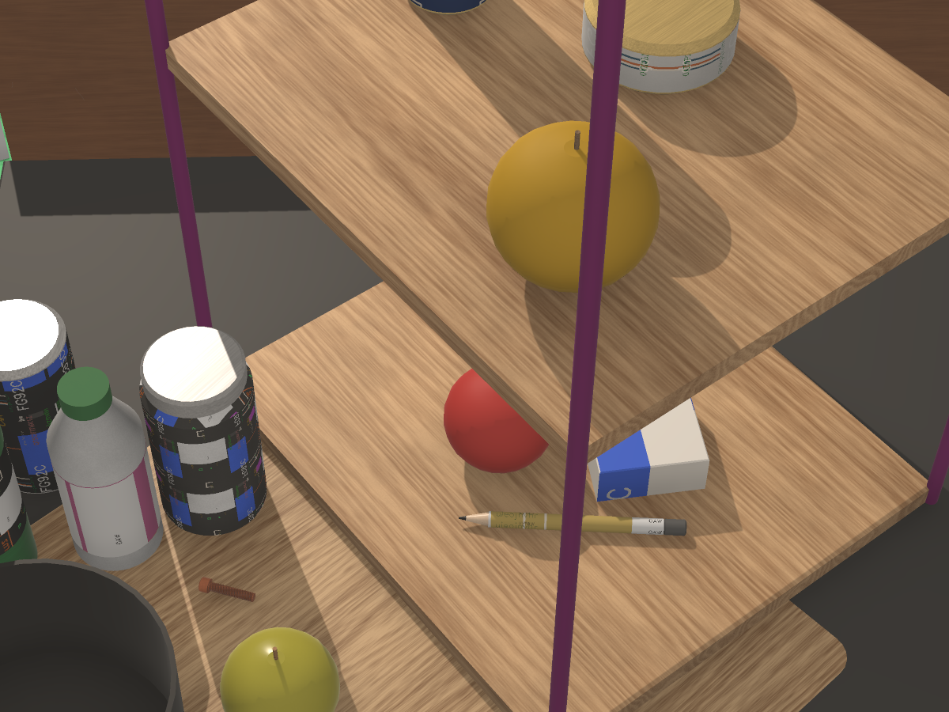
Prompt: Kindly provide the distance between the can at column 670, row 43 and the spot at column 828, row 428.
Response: 347 millimetres.

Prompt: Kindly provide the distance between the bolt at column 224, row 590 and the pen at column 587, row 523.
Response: 229 millimetres.

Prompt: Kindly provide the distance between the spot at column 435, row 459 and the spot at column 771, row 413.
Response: 226 millimetres.

